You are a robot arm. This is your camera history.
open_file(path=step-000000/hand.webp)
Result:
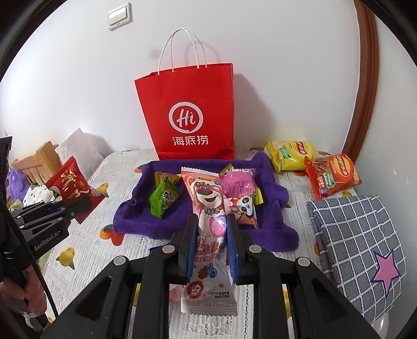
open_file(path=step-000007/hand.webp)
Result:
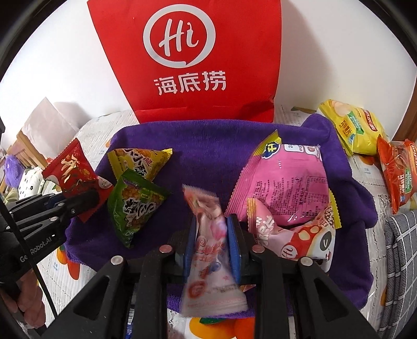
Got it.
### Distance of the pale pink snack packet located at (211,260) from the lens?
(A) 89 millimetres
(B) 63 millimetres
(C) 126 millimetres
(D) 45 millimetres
A

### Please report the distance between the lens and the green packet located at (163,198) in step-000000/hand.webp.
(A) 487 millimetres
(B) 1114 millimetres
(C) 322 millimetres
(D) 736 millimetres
C

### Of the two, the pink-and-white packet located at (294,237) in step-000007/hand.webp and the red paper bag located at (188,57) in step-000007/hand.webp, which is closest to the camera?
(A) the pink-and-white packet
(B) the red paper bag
A

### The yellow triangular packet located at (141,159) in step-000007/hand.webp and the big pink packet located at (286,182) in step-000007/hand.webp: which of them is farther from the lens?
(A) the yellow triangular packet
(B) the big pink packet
A

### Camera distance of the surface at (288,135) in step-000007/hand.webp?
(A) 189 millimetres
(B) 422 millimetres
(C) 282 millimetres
A

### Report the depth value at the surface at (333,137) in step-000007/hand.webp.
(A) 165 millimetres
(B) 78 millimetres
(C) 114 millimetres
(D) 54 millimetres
A

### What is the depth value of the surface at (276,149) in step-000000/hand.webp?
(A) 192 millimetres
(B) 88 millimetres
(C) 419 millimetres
C

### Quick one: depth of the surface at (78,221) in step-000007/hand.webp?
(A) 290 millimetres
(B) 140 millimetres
B

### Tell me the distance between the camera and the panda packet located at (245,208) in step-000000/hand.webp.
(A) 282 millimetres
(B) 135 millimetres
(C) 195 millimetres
A

